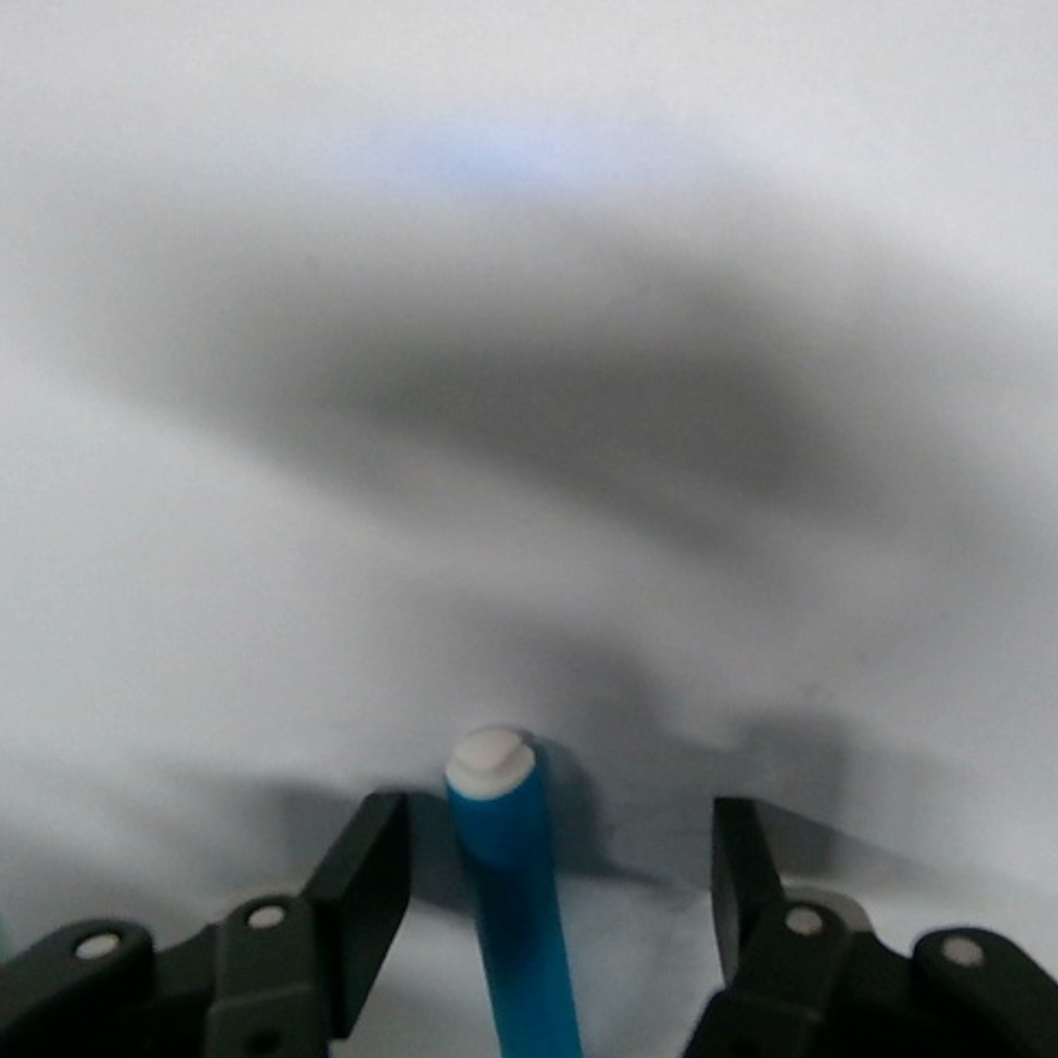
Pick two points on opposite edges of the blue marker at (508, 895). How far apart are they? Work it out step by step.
True span ≈ 1.4 cm
Edges: (475, 900), (556, 889)
Span in pixels = sqrt((556 - 475)^2 + (900 - 889)^2) = 82 px
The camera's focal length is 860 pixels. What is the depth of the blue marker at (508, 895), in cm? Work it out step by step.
Depth = focal length * true span / span in pixels = 860 * 1.4 / 82 = 14.7 cm
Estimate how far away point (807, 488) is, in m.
0.14
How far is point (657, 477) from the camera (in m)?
0.14
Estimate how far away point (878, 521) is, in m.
0.14
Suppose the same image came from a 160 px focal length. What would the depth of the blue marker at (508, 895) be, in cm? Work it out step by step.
Depth = focal length * true span / span in pixels = 160 * 1.4 / 82 = 2.7 cm
